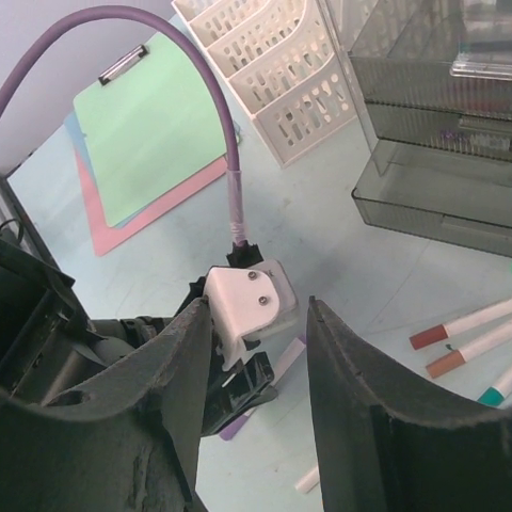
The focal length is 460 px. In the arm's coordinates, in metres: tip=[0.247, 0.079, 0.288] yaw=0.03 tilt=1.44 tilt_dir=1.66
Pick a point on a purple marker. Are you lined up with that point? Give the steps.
Purple marker: at (289, 355)
Where the gripper would land, going straight down: (396, 437)
Gap right in the picture ≈ -0.089 m
Gap up in the picture ≈ 0.080 m
Picture right, in the arm's axes = (cos(yaw), sin(yaw)) = (cos(0.03), sin(0.03)) = (1.000, 0.030)
Picture up, in the arm's axes = (-sin(yaw), cos(yaw)) = (-0.030, 1.000)
Move = gap right × picture right + gap up × picture up = -0.089 × (1.000, 0.030) + 0.080 × (-0.030, 1.000) = (-0.091, 0.077) m
Goal = tip + move = (0.247, 0.079) + (-0.091, 0.077) = (0.156, 0.156) m
Distance to move = √((-0.091)² + 0.077²) = 0.119 m
Lined up (within 0.02 m)? 0.119 ≥ 0.02, so no
